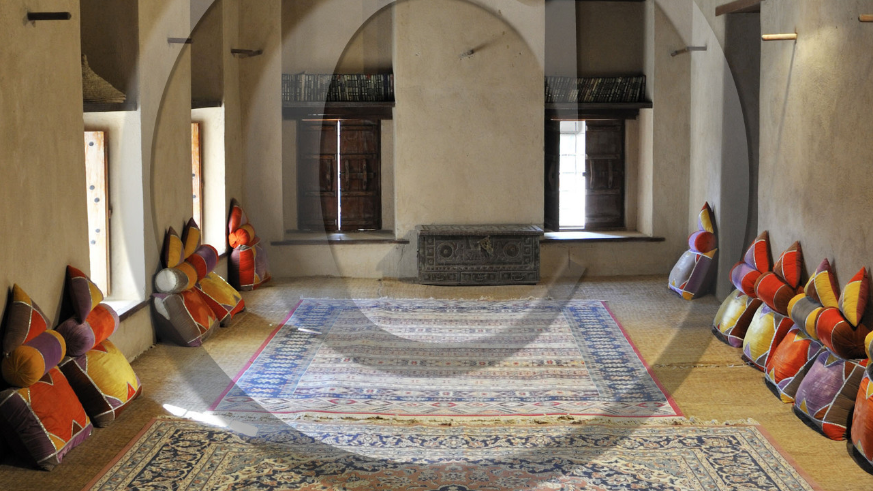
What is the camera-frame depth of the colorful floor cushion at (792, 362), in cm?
534.7
